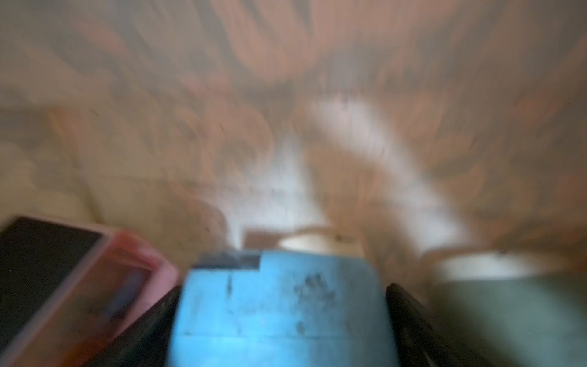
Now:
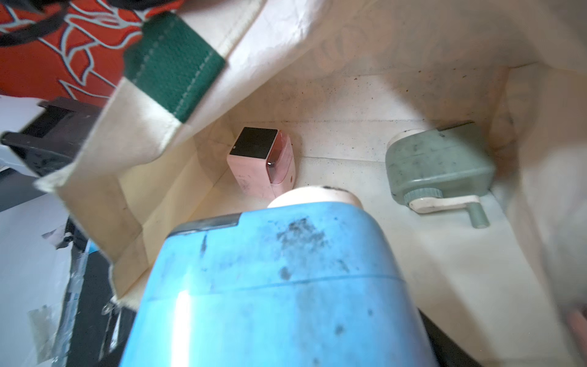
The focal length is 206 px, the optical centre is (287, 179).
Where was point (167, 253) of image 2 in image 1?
moved
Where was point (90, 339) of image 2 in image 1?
out of view
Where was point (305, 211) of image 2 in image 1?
moved
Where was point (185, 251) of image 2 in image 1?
moved
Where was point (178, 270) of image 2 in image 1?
moved
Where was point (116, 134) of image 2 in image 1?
moved
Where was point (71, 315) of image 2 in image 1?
out of view
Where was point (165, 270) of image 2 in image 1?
moved
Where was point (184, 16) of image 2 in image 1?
moved
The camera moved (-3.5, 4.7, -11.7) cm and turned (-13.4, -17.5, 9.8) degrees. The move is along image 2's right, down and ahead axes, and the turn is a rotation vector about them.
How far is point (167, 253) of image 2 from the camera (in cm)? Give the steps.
In image 1: it moved, so can't triangulate
Depth ≈ 6.7 cm
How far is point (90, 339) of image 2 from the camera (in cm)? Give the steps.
In image 1: out of view, so can't triangulate
Depth ≈ 22.1 cm
